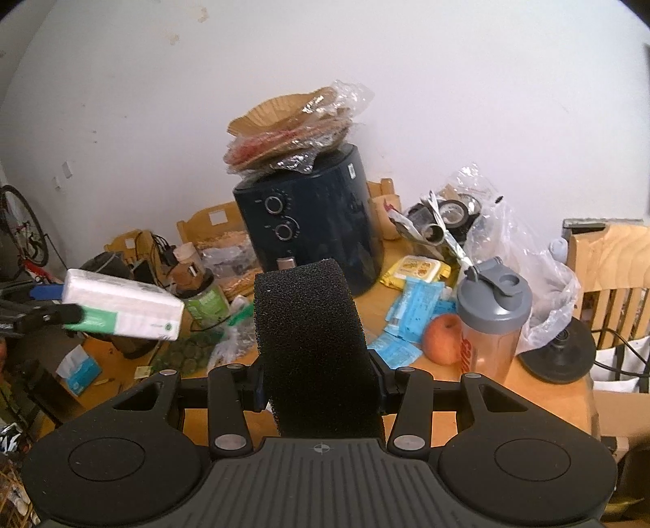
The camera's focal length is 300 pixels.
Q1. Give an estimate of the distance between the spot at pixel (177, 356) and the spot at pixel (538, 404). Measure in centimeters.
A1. 62.6 cm

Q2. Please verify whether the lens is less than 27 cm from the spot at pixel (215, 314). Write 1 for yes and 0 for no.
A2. 0

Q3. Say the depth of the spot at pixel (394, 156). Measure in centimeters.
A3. 74.1 cm

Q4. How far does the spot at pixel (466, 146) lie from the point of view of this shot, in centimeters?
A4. 66.9 cm

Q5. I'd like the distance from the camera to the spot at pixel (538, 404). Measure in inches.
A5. 12.3 in

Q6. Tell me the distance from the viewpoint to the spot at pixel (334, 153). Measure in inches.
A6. 20.6 in

